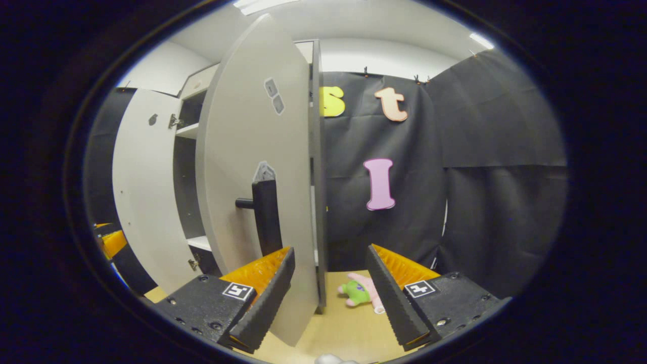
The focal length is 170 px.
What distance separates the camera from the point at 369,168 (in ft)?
2.865

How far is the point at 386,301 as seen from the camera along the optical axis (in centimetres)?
7.5

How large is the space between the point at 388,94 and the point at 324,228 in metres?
0.991

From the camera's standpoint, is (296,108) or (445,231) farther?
(445,231)

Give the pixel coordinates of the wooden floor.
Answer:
(349, 328)

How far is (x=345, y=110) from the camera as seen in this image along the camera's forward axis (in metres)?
0.861

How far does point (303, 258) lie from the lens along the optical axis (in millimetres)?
301

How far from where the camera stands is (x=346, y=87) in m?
0.844

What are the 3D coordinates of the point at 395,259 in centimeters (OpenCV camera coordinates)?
(5.6, 6.7, 10.8)

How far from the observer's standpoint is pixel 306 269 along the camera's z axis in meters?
0.314

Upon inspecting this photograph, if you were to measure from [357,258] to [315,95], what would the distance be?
3.228 ft

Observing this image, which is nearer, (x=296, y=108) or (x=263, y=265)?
(x=263, y=265)

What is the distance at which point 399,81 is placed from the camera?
798 millimetres

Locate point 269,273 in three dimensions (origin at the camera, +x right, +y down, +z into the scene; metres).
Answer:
(-0.041, 0.072, 0.097)

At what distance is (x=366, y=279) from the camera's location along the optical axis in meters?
0.577

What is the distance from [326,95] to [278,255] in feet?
3.297

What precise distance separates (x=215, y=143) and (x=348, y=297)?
2.537 ft
